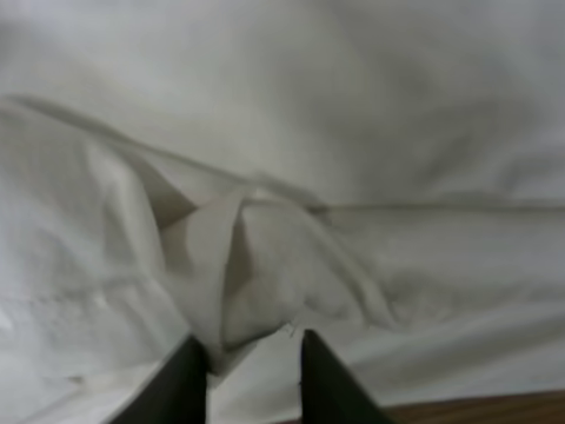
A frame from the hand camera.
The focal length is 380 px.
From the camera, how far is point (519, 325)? The depth is 0.165 m.
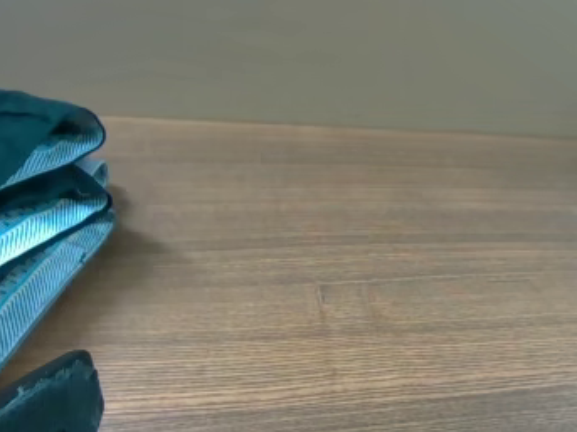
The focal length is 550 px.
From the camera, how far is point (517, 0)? The depth is 0.549 m.
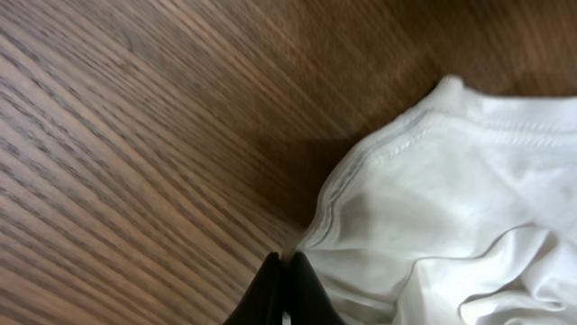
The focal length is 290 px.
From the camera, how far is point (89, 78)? The depth is 0.091 m.
